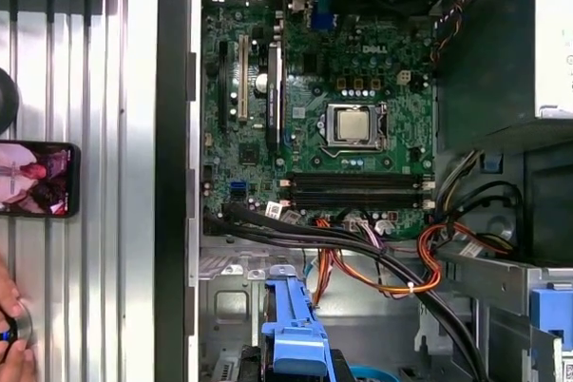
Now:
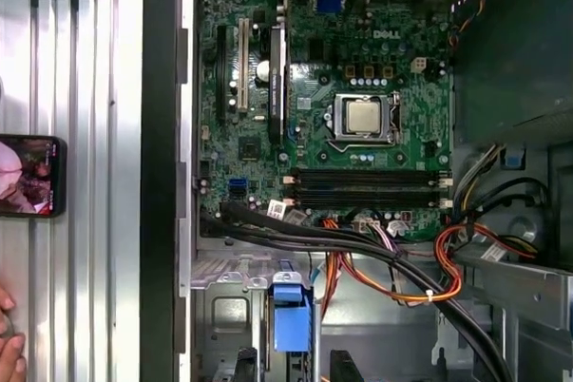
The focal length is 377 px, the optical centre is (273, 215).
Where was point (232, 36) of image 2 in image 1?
[233, 51]
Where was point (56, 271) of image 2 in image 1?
[70, 267]
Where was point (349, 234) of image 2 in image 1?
[340, 232]
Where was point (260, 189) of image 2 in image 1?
[259, 191]
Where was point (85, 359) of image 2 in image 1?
[97, 348]
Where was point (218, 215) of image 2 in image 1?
[220, 215]
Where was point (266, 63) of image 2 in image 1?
[264, 76]
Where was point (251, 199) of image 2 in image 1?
[250, 200]
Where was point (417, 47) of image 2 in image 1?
[402, 61]
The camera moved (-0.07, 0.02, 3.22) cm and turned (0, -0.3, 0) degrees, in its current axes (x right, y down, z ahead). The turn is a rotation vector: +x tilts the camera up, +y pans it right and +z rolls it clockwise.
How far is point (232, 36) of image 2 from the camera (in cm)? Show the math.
In image 1: (233, 51)
Lens distortion: small
Corrected for the turn = (233, 51) rotated by (0, 0.3, 0) degrees = (235, 51)
Parallax in y = 51 - 36 = 15 px
Pixels from centre = 51 - 215 = -164 px
Depth = (focal length * move down - pixels from centre * move ahead) / parallax = (377 * 0.02 - (-164) * 3.22) / 15 = (7.54 - (-528.08)) / 15 = 535.62 / 15 = 35.7 cm
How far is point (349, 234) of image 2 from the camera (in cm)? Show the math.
In image 1: (340, 232)
Lens distortion: small
Corrected for the turn = (340, 232) rotated by (0, 0.3, 0) degrees = (342, 232)
Parallax in x = 342 - 349 = -7 px, too small to triangulate
Estimated depth: about 30.7 cm
